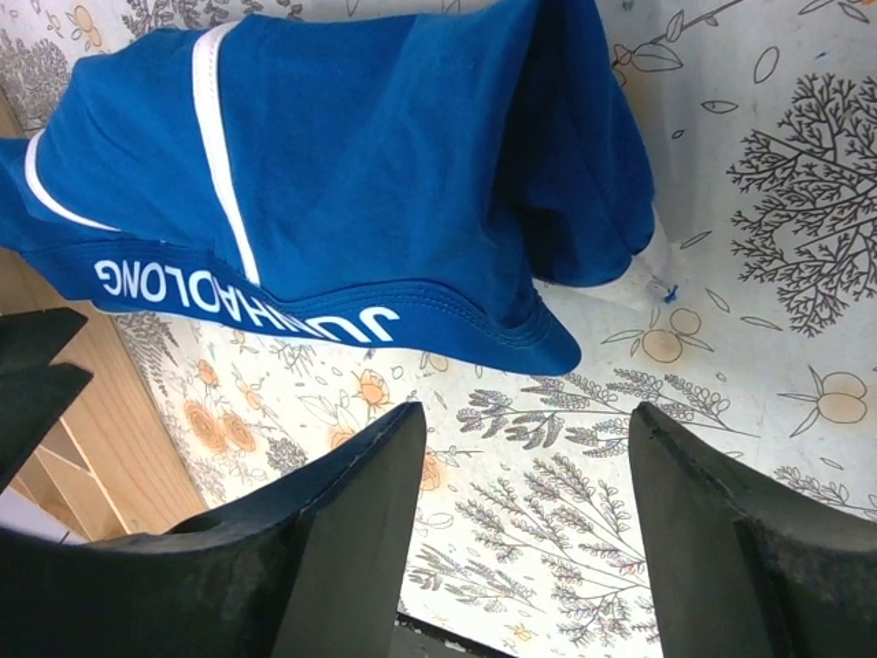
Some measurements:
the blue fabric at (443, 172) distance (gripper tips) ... 2.4 inches.
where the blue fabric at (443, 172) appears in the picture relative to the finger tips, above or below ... Above.
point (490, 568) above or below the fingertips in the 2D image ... Below.
